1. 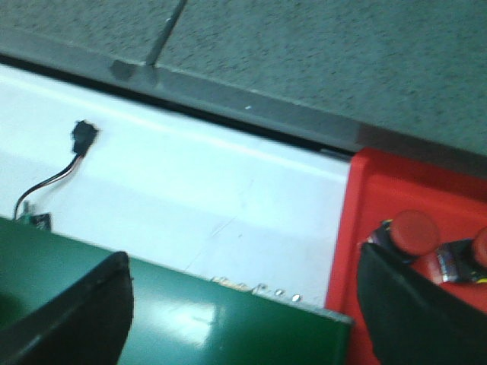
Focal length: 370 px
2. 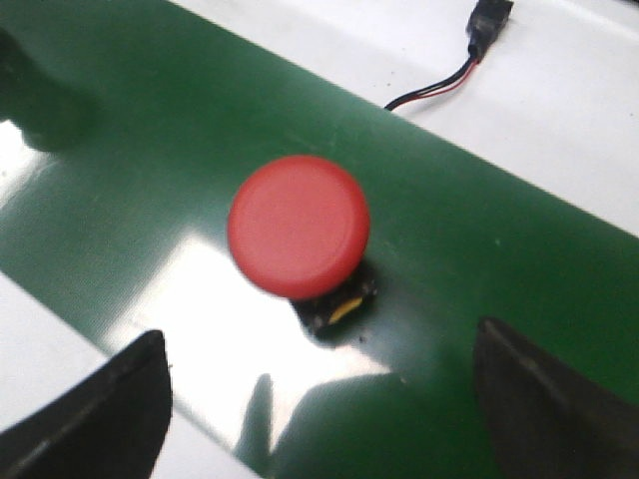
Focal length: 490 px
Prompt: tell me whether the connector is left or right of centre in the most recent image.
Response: Right.

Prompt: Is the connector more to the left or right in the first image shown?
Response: Left.

